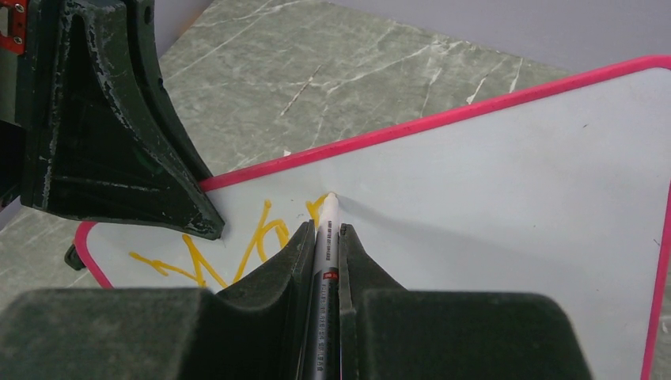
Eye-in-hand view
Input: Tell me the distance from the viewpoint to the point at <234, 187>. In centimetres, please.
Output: 18.9 cm
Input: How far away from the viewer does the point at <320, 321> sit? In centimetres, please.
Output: 9.3 cm
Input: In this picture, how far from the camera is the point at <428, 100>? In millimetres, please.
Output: 459 mm
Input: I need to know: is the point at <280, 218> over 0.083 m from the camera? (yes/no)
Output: yes
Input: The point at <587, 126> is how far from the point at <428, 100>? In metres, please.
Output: 0.295 m
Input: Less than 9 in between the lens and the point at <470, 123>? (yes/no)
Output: yes
